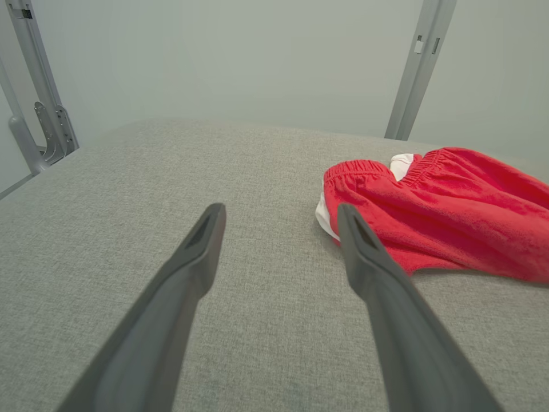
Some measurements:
Which one is farther, camera-wise: the spot at (x=515, y=125) or the spot at (x=90, y=264)?

The spot at (x=515, y=125).

Which one is farther, camera-wise: the spot at (x=143, y=158) or the spot at (x=536, y=220)?

The spot at (x=143, y=158).

Which one is farther, camera-wise: the spot at (x=229, y=289) or the spot at (x=484, y=199)?

The spot at (x=484, y=199).

what depth is the spot at (x=37, y=265) at
Report lengths in millimeters.

210 mm.

So how far is the spot at (x=536, y=220) from the spot at (x=515, y=125)? Report lengths in millimeters.

688 mm.

Distance from the spot at (x=143, y=158) to the spot at (x=484, y=199)? Report lengths in millimeters.

367 mm.

